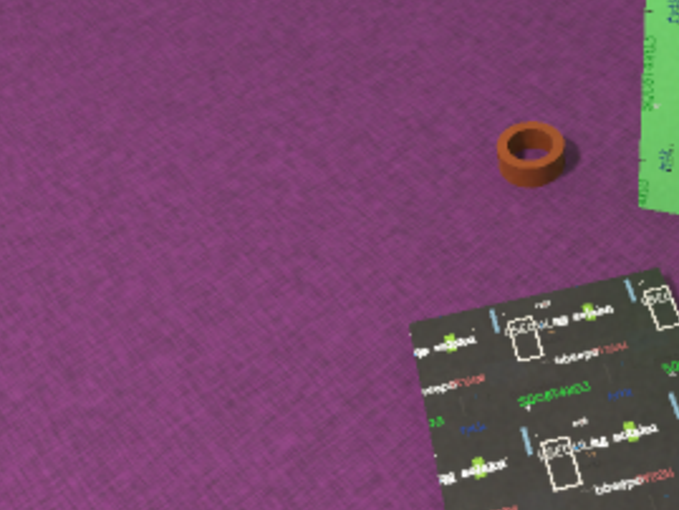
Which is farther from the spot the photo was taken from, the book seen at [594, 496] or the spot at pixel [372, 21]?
spot at pixel [372, 21]

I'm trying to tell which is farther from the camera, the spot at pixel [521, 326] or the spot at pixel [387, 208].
spot at pixel [387, 208]

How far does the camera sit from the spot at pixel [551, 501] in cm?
51.8

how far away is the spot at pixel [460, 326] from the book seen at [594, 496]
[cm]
13.7

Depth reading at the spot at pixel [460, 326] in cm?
60.4

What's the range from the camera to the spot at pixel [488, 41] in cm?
79.6

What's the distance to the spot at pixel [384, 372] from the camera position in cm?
60.9

